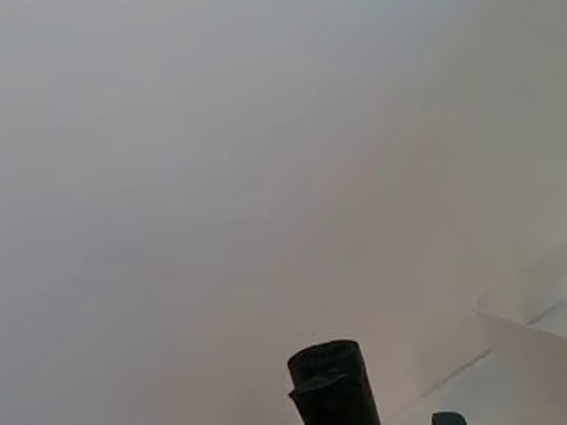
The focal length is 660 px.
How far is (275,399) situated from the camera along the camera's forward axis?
21.39 inches

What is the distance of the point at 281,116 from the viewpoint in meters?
0.526

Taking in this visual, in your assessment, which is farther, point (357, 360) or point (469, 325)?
point (469, 325)

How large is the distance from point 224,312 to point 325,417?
0.148m

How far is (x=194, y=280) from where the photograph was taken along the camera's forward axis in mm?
500

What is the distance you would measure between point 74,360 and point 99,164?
0.139m

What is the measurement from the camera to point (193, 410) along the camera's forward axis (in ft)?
1.665

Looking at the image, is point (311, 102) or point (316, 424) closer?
point (316, 424)

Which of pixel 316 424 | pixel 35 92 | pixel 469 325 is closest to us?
pixel 316 424

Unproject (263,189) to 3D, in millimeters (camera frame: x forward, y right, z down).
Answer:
(523, -16, -18)

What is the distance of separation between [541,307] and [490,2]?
11.19 inches

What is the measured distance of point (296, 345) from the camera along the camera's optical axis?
0.549 meters

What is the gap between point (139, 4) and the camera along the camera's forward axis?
0.466m

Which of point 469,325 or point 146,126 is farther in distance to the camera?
point 469,325

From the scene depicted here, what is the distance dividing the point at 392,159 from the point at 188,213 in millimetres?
194

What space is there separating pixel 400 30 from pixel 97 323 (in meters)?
0.349

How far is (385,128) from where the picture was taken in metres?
0.575

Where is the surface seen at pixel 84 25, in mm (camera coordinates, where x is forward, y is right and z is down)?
(448, -136, -127)

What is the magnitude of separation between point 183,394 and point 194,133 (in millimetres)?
199

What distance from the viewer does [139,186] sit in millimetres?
475

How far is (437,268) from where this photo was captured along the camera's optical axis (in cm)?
61.6

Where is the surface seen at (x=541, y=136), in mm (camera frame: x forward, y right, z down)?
(668, 259, -76)

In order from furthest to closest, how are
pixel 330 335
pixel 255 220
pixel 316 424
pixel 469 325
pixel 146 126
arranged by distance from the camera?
1. pixel 469 325
2. pixel 330 335
3. pixel 255 220
4. pixel 146 126
5. pixel 316 424
